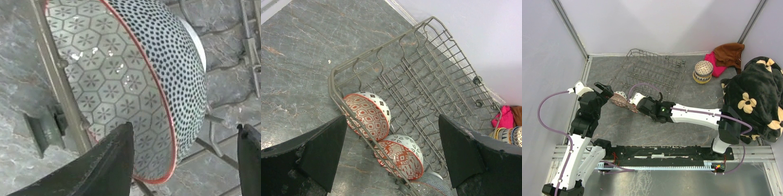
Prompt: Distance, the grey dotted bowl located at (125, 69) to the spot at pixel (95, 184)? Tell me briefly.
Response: Looks like 0.075m.

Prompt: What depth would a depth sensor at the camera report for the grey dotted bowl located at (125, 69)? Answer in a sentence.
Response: I'd say 0.157m.

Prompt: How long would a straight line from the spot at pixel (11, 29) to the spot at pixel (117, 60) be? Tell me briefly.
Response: Around 0.112m, point to point.

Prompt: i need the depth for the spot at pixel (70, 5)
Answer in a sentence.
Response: The camera is 0.165m from the spot at pixel (70, 5).

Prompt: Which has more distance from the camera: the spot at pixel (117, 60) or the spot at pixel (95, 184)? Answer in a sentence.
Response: The spot at pixel (117, 60) is further away.

